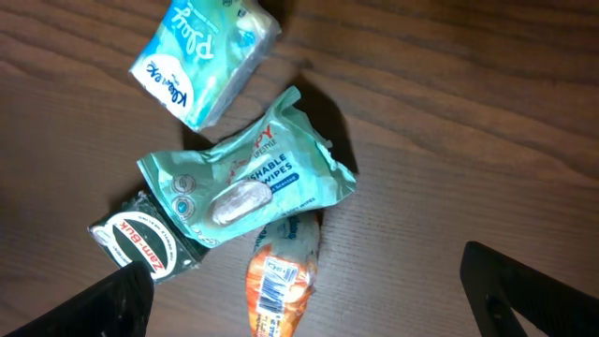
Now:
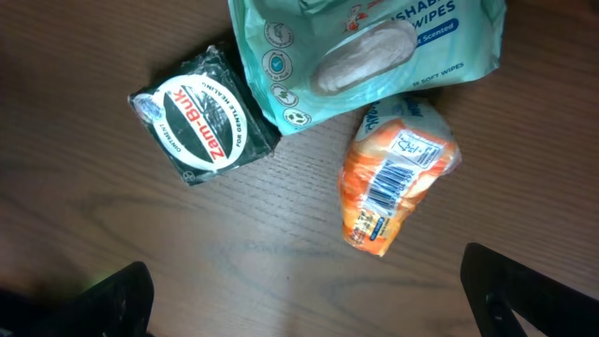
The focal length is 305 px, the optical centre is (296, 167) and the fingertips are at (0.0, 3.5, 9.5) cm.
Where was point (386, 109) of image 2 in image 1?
[273, 228]
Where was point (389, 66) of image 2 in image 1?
[259, 205]
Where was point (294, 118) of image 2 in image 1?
[205, 240]
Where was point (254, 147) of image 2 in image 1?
[183, 260]
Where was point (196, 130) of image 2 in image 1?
[139, 249]
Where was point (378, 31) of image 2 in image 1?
[245, 183]
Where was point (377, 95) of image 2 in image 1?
[258, 224]
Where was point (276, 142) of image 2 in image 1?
[204, 253]
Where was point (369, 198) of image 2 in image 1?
[261, 305]
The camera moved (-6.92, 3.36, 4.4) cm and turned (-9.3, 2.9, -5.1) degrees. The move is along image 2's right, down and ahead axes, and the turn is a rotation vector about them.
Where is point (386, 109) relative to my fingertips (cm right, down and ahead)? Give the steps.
In image 1: (273, 228)
Lens distortion: small
Without the rotation = (273, 228) rotated by (9.3, -2.9, 5.1) degrees = (255, 175)
Shift in x = 255 - 386 = -131 px
Pixels from centre = 255 - 296 = -41 px
Depth = (focal length * move right - pixels from centre * move ahead) / shift = (305 * (-6.92) - (-41) * 4.4) / (-131) = (-2110.6 - (-180.4)) / (-131) = -1930.2 / (-131) = 14.7 cm
Right of the camera = (x - centre x) * depth / focal length = (386 - 296) * 14.7 / 305 = 4.3 cm
Down from the camera = (y - centre y) * depth / focal length = (109 - 167) * 14.7 / 305 = -2.8 cm
From the fingertips = (right, down, depth) - fingertips = (4.3, -2.8, 14.7) - (0.0, 3.5, 9.5) = (4.3, -6.3, 5.2) cm
Between the fingers? no
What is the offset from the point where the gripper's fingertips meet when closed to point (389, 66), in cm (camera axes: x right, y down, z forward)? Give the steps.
In image 1: (259, 205)
Lens distortion: small
Without the rotation = (259, 205) rotated by (9.3, -2.9, 5.1) degrees = (242, 151)
Shift in x = 242 - 389 = -147 px
Pixels from centre = 242 - 296 = -54 px
Depth = (focal length * move right - pixels from centre * move ahead) / shift = (305 * (-6.92) - (-54) * 4.4) / (-147) = (-2110.6 - (-237.6)) / (-147) = -1873 / (-147) = 12.7 cm
Right of the camera = (x - centre x) * depth / focal length = (389 - 296) * 12.7 / 305 = 3.9 cm
Down from the camera = (y - centre y) * depth / focal length = (66 - 167) * 12.7 / 305 = -4.2 cm
From the fingertips = (right, down, depth) - fingertips = (3.9, -4.2, 12.7) - (0.0, 3.5, 9.5) = (3.9, -7.7, 3.2) cm
Between the fingers? no
